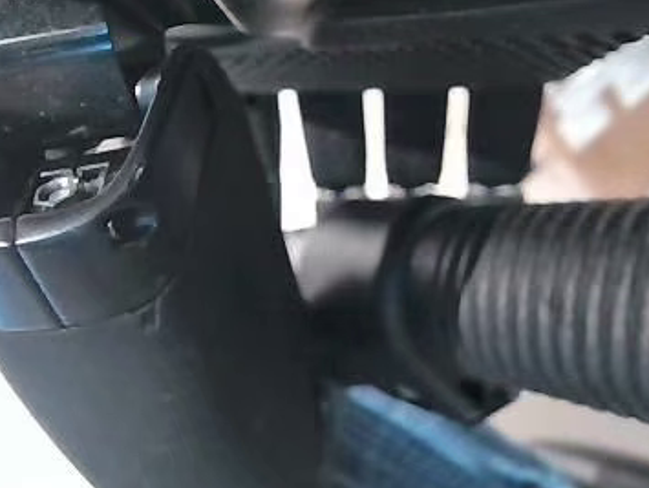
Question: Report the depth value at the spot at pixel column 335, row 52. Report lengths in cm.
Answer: 7 cm

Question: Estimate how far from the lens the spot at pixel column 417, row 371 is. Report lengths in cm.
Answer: 8 cm

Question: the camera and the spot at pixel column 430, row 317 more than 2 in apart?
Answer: yes

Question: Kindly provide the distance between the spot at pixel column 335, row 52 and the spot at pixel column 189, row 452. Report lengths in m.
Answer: 0.05 m

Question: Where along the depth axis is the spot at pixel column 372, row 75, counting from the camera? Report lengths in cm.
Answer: 8 cm

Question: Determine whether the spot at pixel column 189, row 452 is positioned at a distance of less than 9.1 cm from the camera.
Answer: yes

